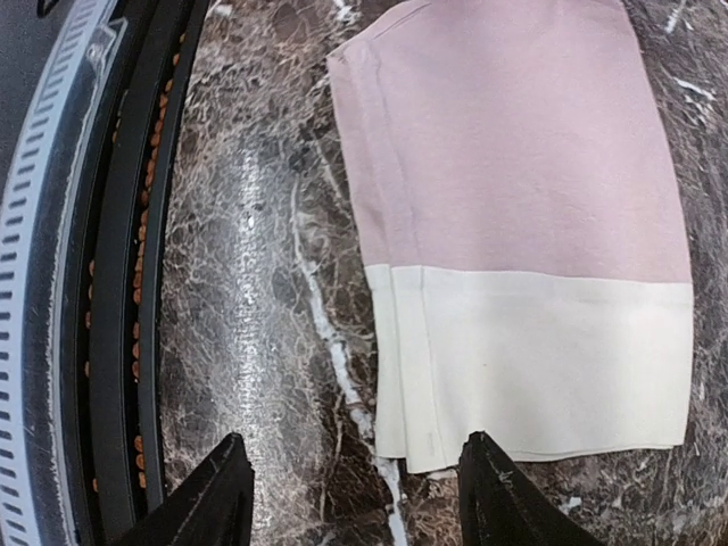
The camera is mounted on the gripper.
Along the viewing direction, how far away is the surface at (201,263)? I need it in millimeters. 157 millimeters
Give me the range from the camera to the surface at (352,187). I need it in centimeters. 16.0 centimeters
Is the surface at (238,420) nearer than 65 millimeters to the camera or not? No
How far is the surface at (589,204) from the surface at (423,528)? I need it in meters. 0.157 meters
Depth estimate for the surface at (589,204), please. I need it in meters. 0.155 meters
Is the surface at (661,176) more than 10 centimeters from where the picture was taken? Yes
